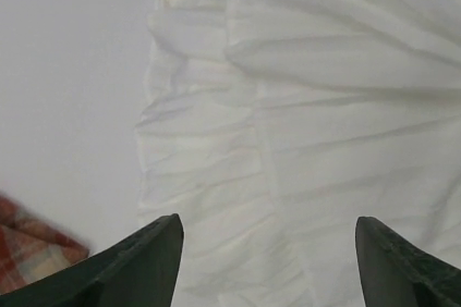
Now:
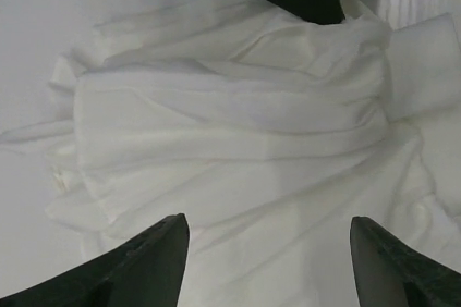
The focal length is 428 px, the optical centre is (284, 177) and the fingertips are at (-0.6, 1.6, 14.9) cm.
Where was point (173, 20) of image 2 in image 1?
out of view
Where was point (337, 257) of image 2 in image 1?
[415, 165]
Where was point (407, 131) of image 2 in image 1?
out of view
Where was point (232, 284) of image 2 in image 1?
[309, 148]
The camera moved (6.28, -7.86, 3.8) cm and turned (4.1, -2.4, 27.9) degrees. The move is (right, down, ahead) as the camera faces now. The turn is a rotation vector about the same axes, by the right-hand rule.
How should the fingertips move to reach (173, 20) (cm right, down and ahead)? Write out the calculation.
Same point in image 1: out of view, so can't triangulate
Estimated depth ≈ 30.0 cm
Right of the camera = (x - centre x) × depth / focal length = (173 - 284) × 30.0 / 428 = -7.8 cm
Down from the camera = (y - centre y) × depth / focal length = (20 - 177) × 30.0 / 428 = -11.0 cm
From the fingertips = (right, down, depth) - fingertips = (-7.8, -11.0, 30.0) - (-0.6, 1.6, 14.9) = (-7.2, -12.6, 15.1) cm
Between the fingers? no
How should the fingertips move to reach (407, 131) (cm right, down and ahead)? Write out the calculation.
Same point in image 1: out of view, so can't triangulate
Estimated depth ≈ 25.3 cm
Right of the camera = (x - centre x) × depth / focal length = (407 - 284) × 25.3 / 428 = 7.3 cm
Down from the camera = (y - centre y) × depth / focal length = (131 - 177) × 25.3 / 428 = -2.7 cm
From the fingertips = (right, down, depth) - fingertips = (7.3, -2.7, 25.3) - (-0.6, 1.6, 14.9) = (7.9, -4.3, 10.4) cm
Between the fingers? no
